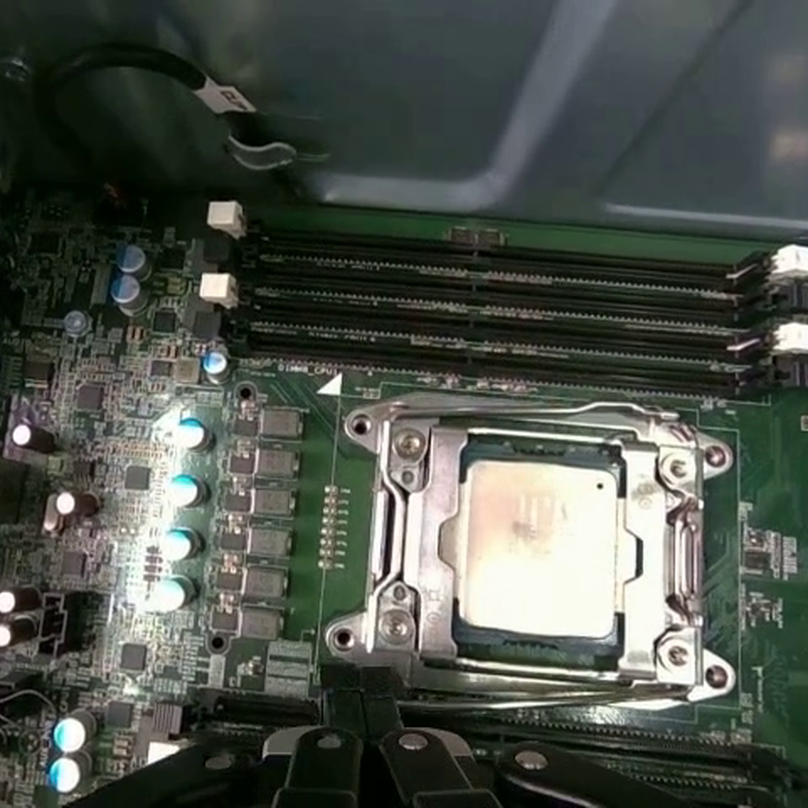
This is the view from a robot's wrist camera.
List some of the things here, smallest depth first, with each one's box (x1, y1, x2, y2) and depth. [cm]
cylindrical capacitor: [47, 751, 93, 795], 16.0 cm
cylindrical capacitor: [52, 709, 98, 754], 16.2 cm
cylindrical capacitor: [146, 576, 195, 613], 16.7 cm
cylindrical capacitor: [56, 490, 99, 517], 16.8 cm
cylindrical capacitor: [160, 527, 200, 562], 16.8 cm
cylindrical capacitor: [167, 473, 207, 508], 17.0 cm
cylindrical capacitor: [10, 423, 57, 454], 17.1 cm
cylindrical capacitor: [173, 417, 212, 451], 17.3 cm
cylindrical capacitor: [202, 348, 232, 384], 17.5 cm
black RAM slot: [231, 330, 737, 397], 17.9 cm
cylindrical capacitor: [109, 274, 148, 316], 18.0 cm
black RAM slot: [251, 296, 734, 362], 18.1 cm
cylindrical capacitor: [116, 244, 152, 281], 18.2 cm
black RAM slot: [241, 264, 736, 325], 18.3 cm
black RAM slot: [247, 231, 739, 291], 18.5 cm

